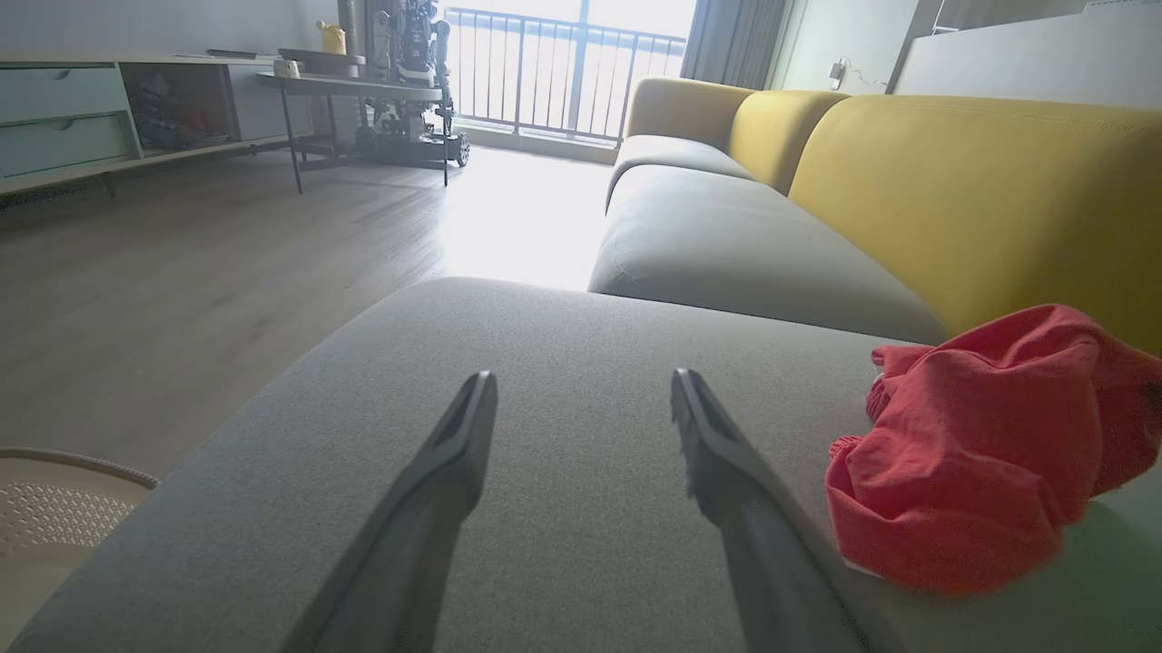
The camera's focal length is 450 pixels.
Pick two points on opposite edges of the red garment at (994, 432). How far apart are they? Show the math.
Physical size: about 13.5 cm
Endpoints: (968, 332), (1030, 569)
Size in pixels = sqrt((1030 - 968)^2 + (569 - 332)^2) = 245 px
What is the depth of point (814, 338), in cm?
45.6
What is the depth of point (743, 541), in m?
0.07
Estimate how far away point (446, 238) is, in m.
1.65
